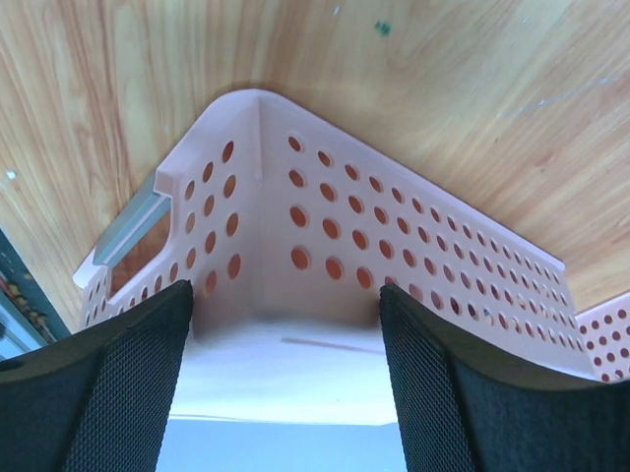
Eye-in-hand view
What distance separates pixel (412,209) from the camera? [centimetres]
It's about 19.0 centimetres away.
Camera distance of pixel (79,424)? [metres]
I'd say 0.073 metres.
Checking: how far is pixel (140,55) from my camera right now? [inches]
Roughly 5.4 inches from the viewpoint.
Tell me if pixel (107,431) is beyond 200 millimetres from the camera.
nope
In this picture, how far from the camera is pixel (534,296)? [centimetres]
25.6 centimetres.
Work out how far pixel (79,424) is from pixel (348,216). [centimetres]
approx 10.7 centimetres
